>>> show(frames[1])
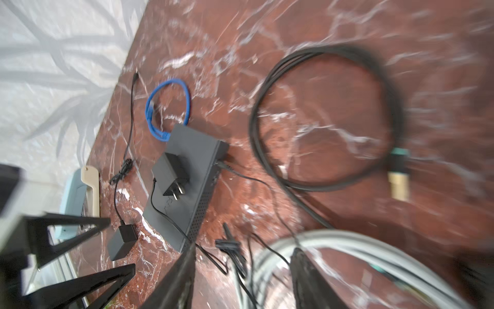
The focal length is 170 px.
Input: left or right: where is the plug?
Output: left
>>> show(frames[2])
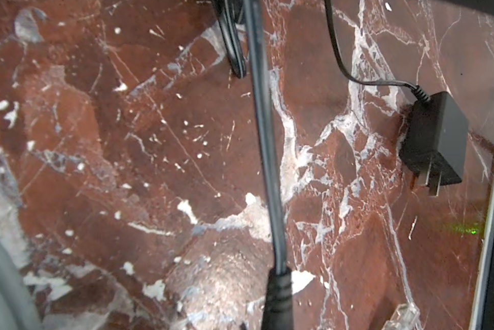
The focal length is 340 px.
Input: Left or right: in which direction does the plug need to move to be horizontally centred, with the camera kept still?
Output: left
